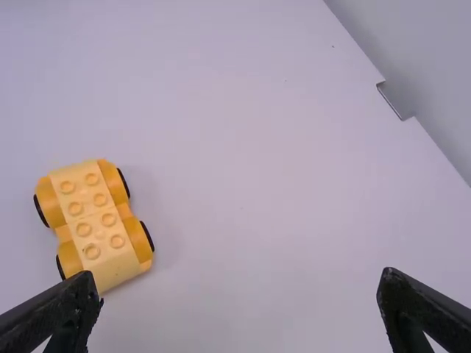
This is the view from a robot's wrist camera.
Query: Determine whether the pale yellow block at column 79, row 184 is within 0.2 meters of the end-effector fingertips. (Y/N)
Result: Y.
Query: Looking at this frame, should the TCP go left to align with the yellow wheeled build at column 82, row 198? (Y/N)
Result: Y.
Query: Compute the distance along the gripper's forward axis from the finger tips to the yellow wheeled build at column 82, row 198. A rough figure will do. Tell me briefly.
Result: About 0.10 meters along the axis.
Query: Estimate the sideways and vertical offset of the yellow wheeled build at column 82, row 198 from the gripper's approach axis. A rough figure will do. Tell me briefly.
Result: Go 0.10 meters to the left and 0.02 meters down.
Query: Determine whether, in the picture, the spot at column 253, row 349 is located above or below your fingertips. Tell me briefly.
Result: In the picture, the spot at column 253, row 349 is below the fingertips.
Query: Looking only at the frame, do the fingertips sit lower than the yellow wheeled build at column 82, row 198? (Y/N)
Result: Y.
